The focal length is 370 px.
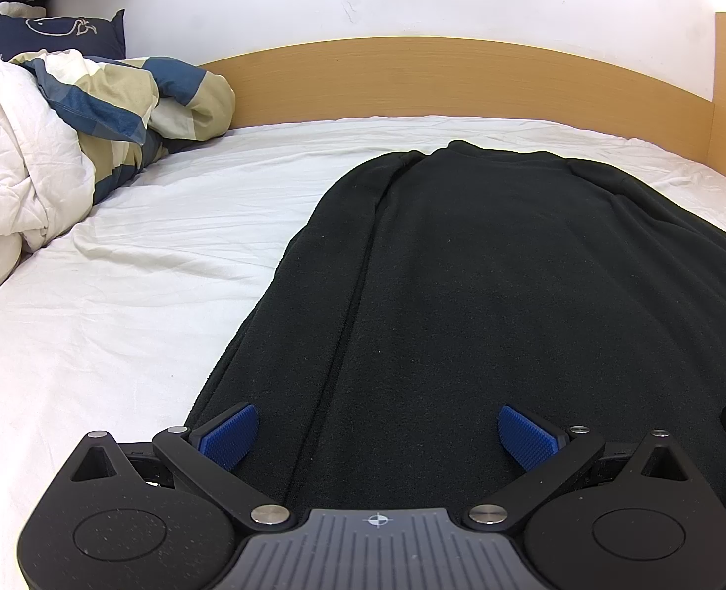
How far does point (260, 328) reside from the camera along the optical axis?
0.647 feet

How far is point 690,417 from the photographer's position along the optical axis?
0.122 m

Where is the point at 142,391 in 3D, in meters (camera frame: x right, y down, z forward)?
(-0.124, 0.052, 0.175)

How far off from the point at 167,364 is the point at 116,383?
37 millimetres

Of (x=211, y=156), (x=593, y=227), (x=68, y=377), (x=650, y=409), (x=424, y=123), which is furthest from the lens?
(x=424, y=123)

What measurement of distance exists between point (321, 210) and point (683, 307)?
29.4 cm

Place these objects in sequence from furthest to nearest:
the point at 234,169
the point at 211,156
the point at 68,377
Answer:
the point at 211,156, the point at 234,169, the point at 68,377

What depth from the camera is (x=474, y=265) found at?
248 millimetres

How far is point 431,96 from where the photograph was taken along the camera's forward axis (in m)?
0.826

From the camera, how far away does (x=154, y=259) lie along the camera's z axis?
29.2 centimetres

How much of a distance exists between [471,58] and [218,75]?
627 millimetres

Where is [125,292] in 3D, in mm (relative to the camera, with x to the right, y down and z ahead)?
(-199, -5, 264)

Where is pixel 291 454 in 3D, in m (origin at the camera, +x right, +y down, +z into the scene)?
(-0.029, 0.063, 0.135)

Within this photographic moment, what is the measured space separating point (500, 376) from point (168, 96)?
89.2cm

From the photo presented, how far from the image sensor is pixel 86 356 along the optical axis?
20.1 cm

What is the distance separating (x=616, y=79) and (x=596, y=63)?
74 millimetres

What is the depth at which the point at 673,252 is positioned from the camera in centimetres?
25.0

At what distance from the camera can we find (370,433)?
14.2 cm

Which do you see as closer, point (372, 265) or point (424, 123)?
point (372, 265)

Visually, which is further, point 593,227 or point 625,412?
point 593,227

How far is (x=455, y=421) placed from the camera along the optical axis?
146 millimetres

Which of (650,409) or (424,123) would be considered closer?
(650,409)

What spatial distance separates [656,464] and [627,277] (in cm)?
20.2
